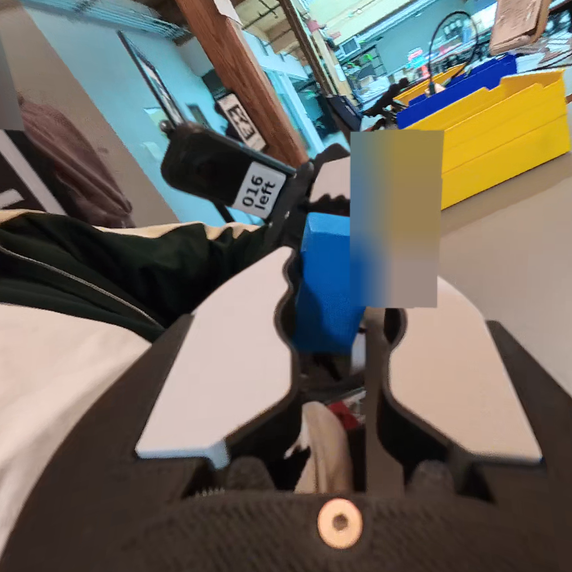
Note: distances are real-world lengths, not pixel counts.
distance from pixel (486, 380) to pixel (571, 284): 24.8cm
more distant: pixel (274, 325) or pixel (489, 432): Pixel (274, 325)
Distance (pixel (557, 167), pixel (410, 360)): 48.9cm
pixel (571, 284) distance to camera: 24.6cm
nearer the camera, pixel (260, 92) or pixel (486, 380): Pixel (486, 380)
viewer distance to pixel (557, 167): 40.8cm
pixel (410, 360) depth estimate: 7.9cm
